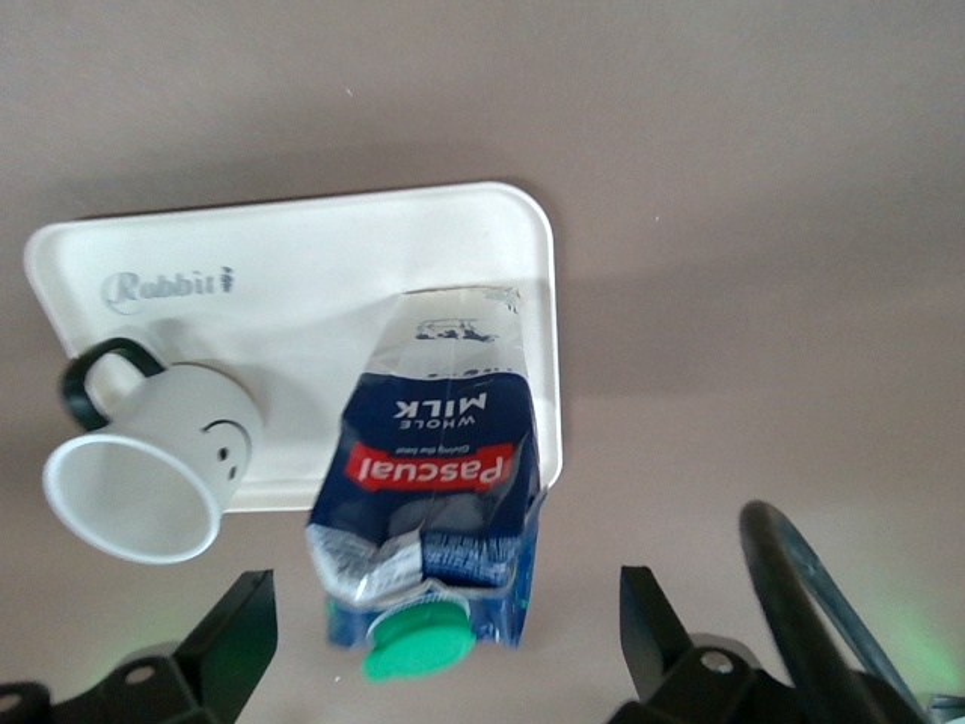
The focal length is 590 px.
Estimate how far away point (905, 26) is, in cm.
26.8
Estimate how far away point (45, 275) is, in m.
0.344
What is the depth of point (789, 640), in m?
0.097
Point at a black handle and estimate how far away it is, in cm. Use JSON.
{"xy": [76, 392], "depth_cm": 31.0}
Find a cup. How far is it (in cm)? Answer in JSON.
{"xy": [142, 486], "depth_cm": 35.4}
